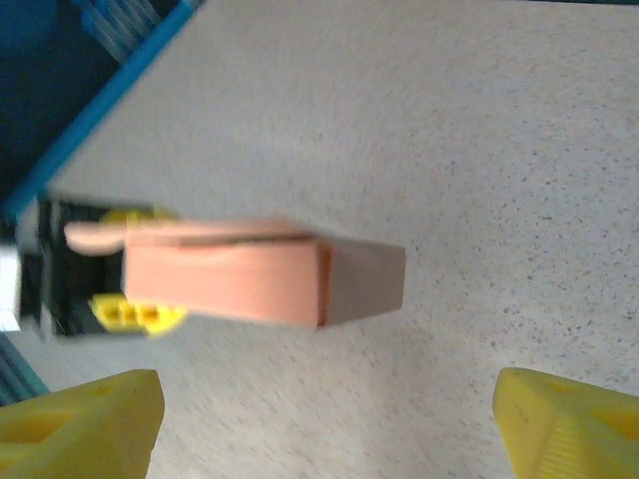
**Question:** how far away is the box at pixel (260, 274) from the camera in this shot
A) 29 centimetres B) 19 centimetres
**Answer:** B)

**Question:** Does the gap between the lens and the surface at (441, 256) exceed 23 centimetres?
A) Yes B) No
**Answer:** A)

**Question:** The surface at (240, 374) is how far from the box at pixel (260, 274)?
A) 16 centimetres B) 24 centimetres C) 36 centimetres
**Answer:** B)

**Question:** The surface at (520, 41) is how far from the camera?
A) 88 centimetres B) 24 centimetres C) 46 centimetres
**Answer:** C)

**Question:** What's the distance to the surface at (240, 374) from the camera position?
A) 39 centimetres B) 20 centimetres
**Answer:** A)

